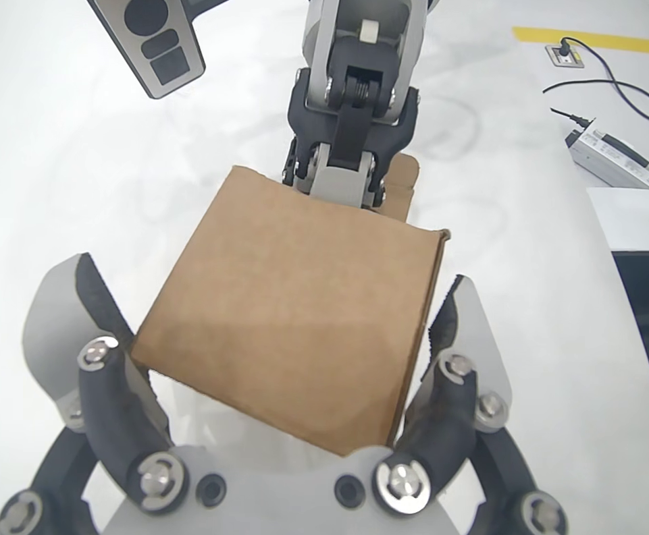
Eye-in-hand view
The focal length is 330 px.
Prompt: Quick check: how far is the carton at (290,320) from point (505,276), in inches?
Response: My estimate is 6.3 inches.

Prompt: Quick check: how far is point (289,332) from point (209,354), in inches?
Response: My estimate is 1.0 inches.

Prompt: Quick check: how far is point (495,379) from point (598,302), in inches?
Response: My estimate is 6.4 inches.

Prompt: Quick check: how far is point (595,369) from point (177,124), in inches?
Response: My estimate is 12.4 inches.

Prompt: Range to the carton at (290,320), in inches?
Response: It's roughly 3.9 inches from the lens.

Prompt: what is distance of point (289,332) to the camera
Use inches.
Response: It's roughly 3.8 inches from the lens.

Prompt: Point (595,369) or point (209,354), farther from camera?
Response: Point (595,369) is farther.

